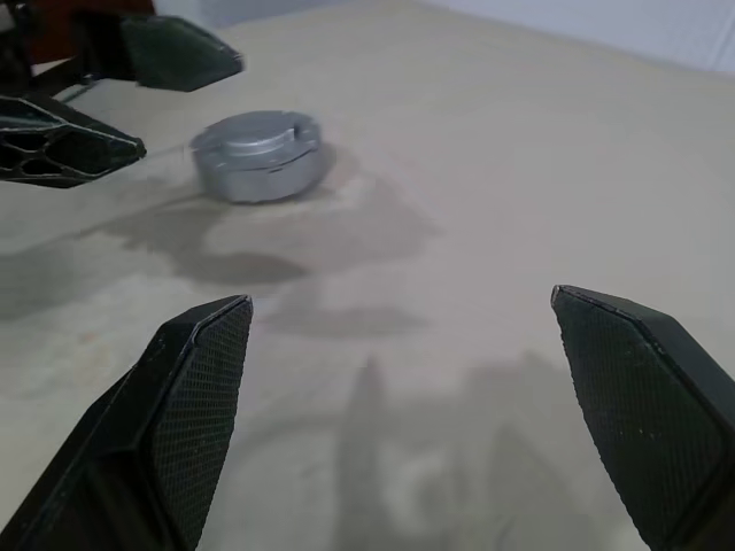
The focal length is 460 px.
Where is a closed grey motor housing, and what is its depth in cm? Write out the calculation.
Location: (262, 155)
Endpoints: (195, 164), (320, 150)
Size in pixels = √((320 − 195)² + (164 − 150)²) = 126 px
Actual size ≈ 8.2 cm
Distance from the camera = focal length × actual size ÷ size in pixels = 460 × 8.2 ÷ 126 = 29.9 cm
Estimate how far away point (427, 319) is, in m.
0.223
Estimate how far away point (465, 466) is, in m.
0.168
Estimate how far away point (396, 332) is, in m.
0.219
